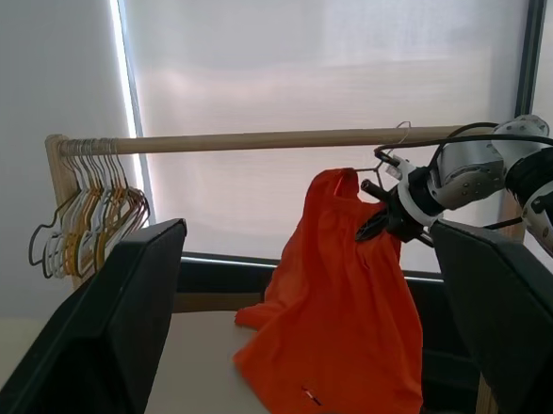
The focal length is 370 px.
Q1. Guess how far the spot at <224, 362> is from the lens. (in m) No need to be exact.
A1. 0.60m

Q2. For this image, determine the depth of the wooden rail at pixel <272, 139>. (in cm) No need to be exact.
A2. 71cm

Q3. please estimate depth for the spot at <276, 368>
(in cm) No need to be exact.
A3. 55cm

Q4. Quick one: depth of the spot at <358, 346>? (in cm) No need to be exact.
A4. 54cm

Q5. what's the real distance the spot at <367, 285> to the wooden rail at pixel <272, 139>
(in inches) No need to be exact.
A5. 13in

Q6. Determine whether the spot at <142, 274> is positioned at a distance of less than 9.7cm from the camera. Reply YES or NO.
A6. YES

